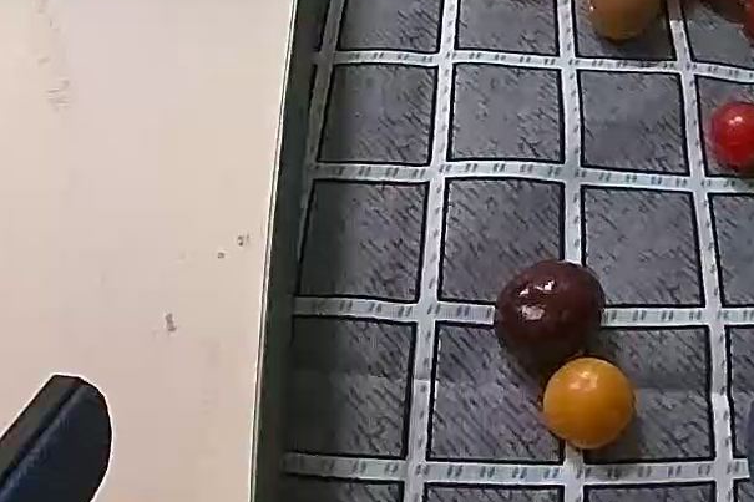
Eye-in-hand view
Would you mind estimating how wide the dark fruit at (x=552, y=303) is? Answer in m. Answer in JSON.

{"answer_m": 0.03}

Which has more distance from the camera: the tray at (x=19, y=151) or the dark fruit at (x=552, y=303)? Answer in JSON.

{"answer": "tray"}

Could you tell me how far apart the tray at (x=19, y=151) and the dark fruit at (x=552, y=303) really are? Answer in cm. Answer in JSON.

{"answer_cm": 17}

